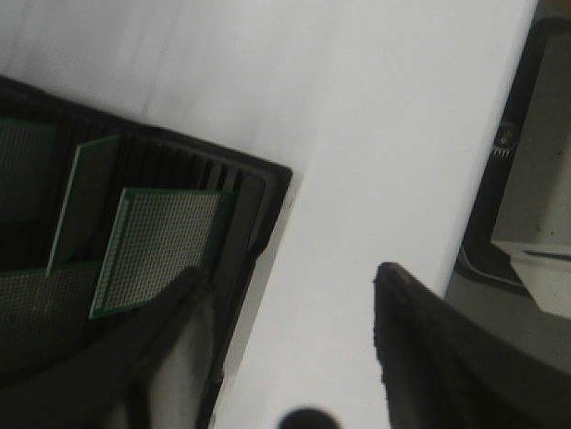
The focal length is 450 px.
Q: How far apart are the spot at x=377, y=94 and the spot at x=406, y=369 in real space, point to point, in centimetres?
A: roughly 20.6 centimetres
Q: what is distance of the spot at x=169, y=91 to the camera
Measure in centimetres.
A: roughly 29.2 centimetres
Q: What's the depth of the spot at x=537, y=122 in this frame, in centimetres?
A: roughly 77.4 centimetres
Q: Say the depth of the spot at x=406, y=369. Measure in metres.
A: roughly 0.098 metres
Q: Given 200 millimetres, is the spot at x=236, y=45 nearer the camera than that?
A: no
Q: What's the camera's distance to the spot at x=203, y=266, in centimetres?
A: roughly 25.3 centimetres
